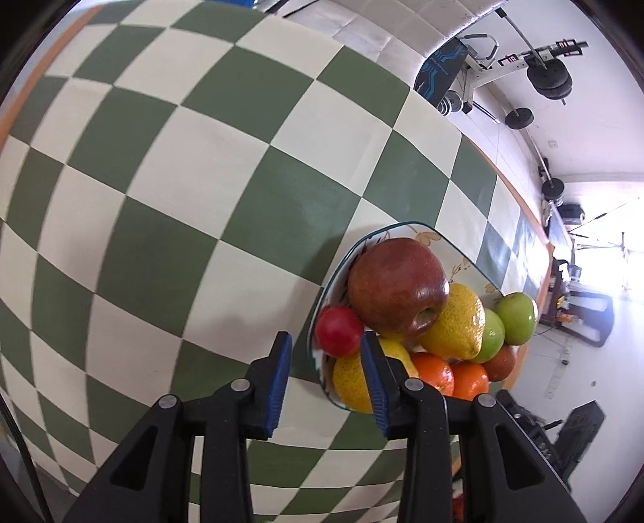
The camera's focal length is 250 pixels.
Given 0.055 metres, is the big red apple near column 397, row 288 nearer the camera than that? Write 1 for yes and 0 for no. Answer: 0
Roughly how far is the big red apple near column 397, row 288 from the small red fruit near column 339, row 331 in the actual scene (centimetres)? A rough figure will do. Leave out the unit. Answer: 4
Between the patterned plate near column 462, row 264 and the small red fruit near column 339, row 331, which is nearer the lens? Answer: small red fruit
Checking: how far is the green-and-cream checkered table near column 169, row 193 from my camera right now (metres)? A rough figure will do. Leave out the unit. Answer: 0.14
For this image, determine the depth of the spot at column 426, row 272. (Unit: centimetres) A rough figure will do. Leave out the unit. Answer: 13
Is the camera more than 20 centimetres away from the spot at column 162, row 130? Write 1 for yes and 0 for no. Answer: 0
